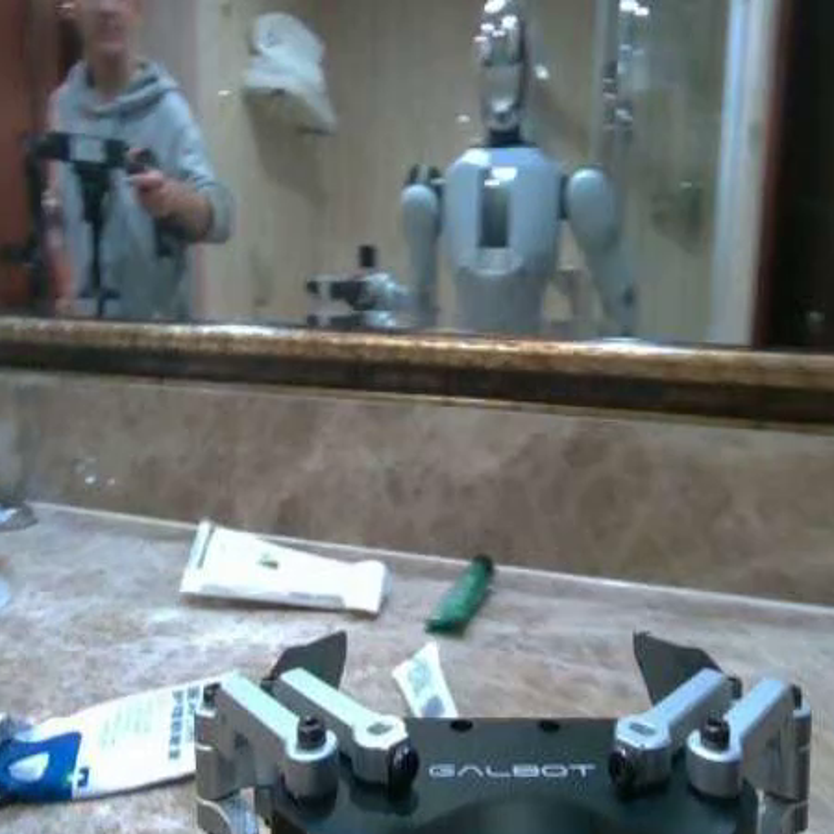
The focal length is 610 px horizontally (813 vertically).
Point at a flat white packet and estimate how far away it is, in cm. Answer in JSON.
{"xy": [285, 568], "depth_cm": 52.7}
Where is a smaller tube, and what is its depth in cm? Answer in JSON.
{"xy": [424, 686], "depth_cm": 39.2}
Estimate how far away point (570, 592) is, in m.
0.573
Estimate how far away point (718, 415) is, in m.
0.563
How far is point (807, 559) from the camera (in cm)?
55.6
